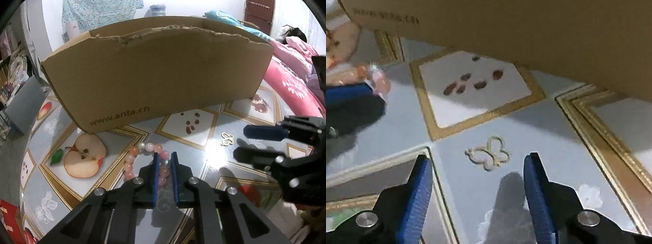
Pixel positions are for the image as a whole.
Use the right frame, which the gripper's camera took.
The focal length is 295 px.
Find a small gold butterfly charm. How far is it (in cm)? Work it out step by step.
Location: (490, 153)
Edges: (473, 163), (505, 146)
Size in the image = √((505 − 473)² + (163 − 146)²) = 36 px
True size ≈ 1.8 cm
Depth = focal length × true size ÷ size in the image = 295 × 1.8 ÷ 36 = 14.8 cm
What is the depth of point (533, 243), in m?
0.112
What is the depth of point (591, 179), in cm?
12.5
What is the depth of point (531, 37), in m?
0.151
